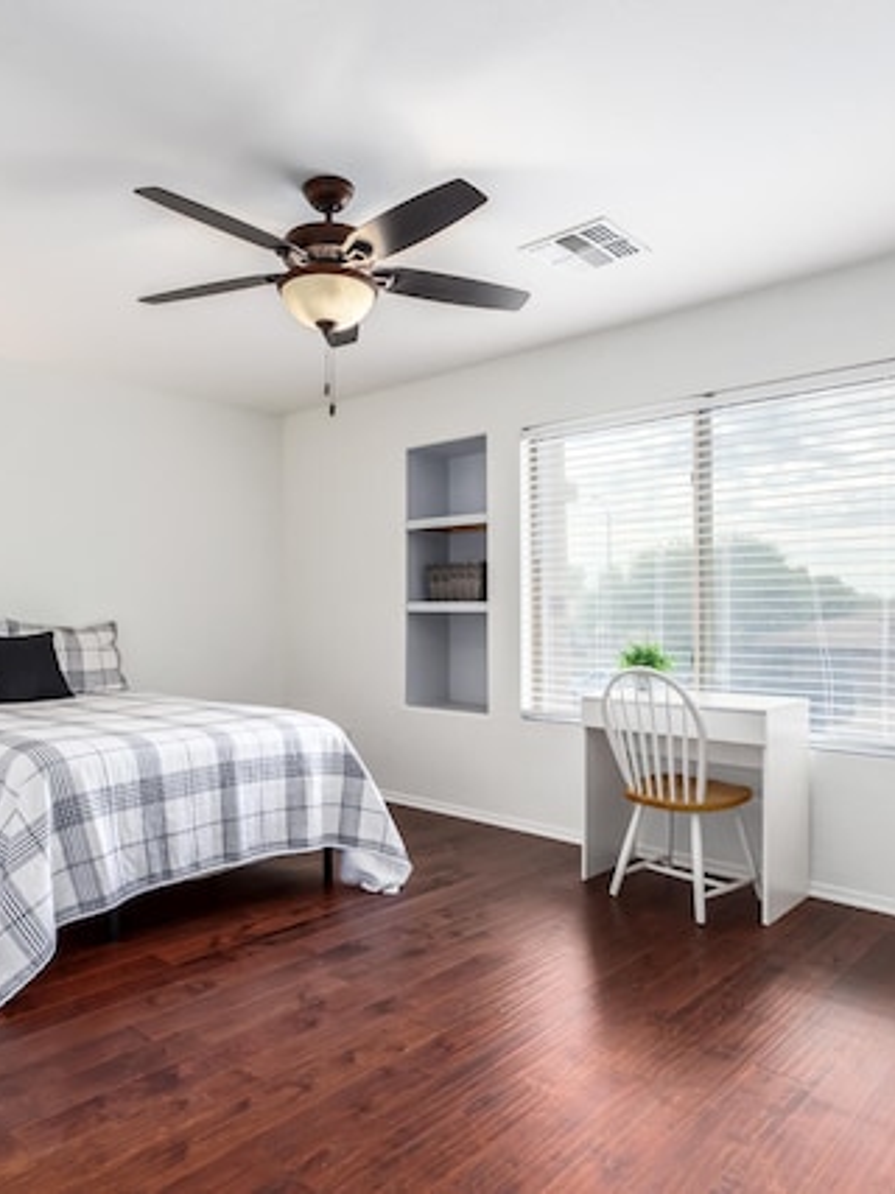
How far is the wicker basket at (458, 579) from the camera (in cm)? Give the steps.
Opposite edges: (422, 581), (486, 581)
True size: about 36.7 cm
Size in pixels = 486 - 422 = 64 px
Focal length: about 900 px
Distance = focal length * true size / size in pixels = 900 * 36.7 / 64 = 516.1 cm
